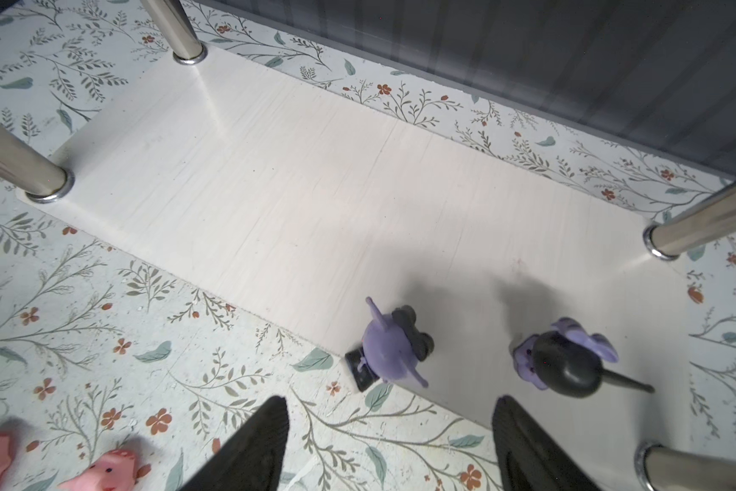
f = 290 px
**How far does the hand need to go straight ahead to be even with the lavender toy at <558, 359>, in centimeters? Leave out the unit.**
4.9

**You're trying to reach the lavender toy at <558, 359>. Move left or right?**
right

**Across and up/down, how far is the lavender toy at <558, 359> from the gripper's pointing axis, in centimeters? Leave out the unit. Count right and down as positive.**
9.0, 3.1

